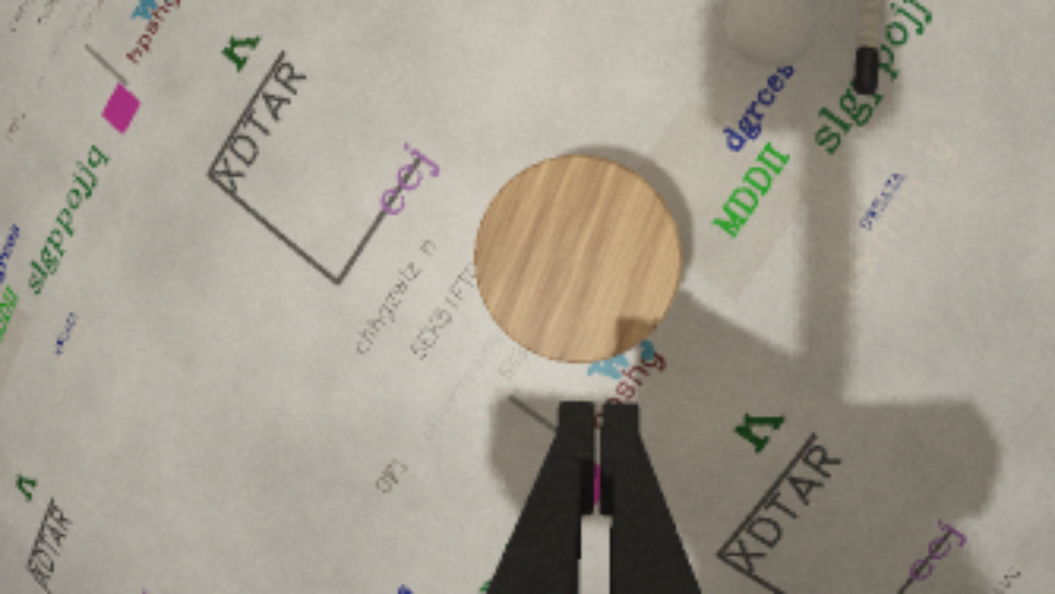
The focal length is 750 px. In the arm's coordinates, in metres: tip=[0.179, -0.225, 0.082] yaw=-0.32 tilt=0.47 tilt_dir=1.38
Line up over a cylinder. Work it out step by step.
Cylinder: pixel (579, 260)
Where the gripper would land: (616, 360)
Offset right in the picture: about -0.009 m
Offset up in the picture: about 0.032 m
Picture right, in the arm's axes = (cos(yaw), sin(yaw)) = (cos(-0.32), sin(-0.32)) = (0.949, -0.315)
Picture up, in the arm's axes = (-sin(yaw), cos(yaw)) = (0.315, 0.949)
Move = offset right * picture right + offset up * picture up = -0.009 * (0.949, -0.315) + 0.032 * (0.315, 0.949) = (0.002, 0.033) m
Goal = tip + move = (0.179, -0.225) + (0.002, 0.033) = (0.181, -0.192) m
Length of the move = sqrt(0.002^2 + 0.033^2) = 0.033 m
Lined up already (within 0.02 m)? 0.033 >= 0.02, so no
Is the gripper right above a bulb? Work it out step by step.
Bulb: pixel (772, 7)
Where the gripper would land: (616, 360)
Offset right in the picture: about 0.042 m
Offset up in the picture: about 0.100 m
Picture right, in the arm's axes = (cos(yaw), sin(yaw)) = (cos(-0.32), sin(-0.32)) = (0.949, -0.315)
Picture up, in the arm's axes = (-sin(yaw), cos(yaw)) = (0.315, 0.949)
Move = offset right * picture right + offset up * picture up = 0.042 * (0.949, -0.315) + 0.100 * (0.315, 0.949) = (0.071, 0.082) m
Goal = tip + move = (0.179, -0.225) + (0.071, 0.082) = (0.250, -0.143) m
Length of the move = sqrt(0.071^2 + 0.082^2) = 0.108 m
Lined up (within 0.02 m)? 0.108 >= 0.02, so no
